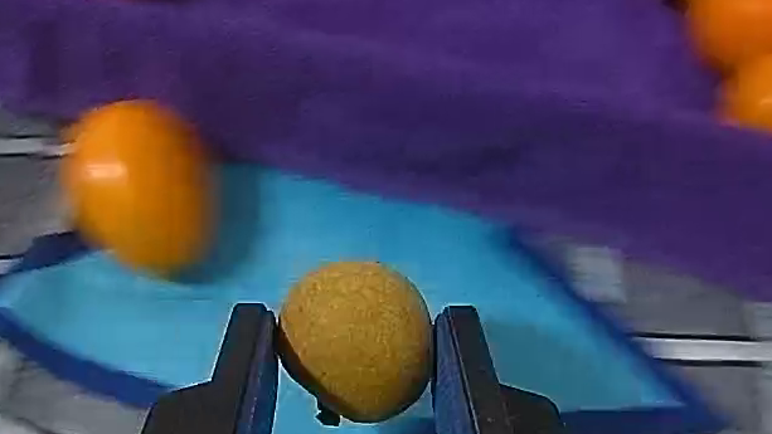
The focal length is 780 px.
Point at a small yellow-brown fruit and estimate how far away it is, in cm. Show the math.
Location: (355, 322)
Edges: (355, 261), (355, 420)
Size in pixels = 420 - 261 = 159 px
Physical size ≈ 2.5 cm
Distance from the camera = focal length × physical size / size in pixels = 780 × 2.5 / 159 = 12.3 cm
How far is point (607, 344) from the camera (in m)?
0.155
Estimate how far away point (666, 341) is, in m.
0.154
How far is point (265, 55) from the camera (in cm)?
16.9
